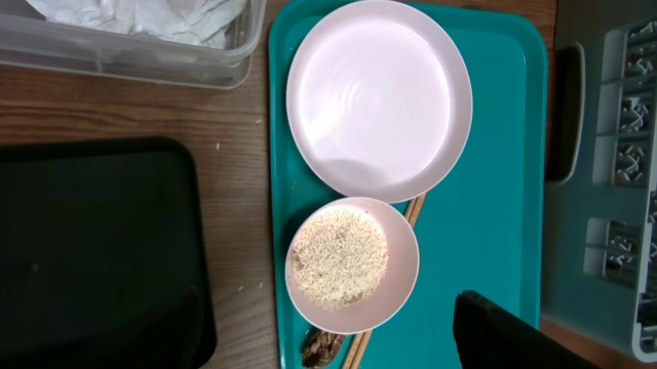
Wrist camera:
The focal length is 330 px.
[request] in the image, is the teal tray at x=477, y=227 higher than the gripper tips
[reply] Yes
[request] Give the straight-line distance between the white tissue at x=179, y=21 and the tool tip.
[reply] 24.4 centimeters
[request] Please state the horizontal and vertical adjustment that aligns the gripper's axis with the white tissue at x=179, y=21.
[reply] Left by 11.1 centimeters, then up by 7.4 centimeters
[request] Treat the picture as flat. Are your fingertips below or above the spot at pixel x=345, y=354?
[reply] Above
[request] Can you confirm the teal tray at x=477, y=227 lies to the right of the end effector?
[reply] Yes
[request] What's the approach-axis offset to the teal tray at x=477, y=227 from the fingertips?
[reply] 24.2 centimeters
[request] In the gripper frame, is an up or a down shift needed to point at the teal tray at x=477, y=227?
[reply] Down
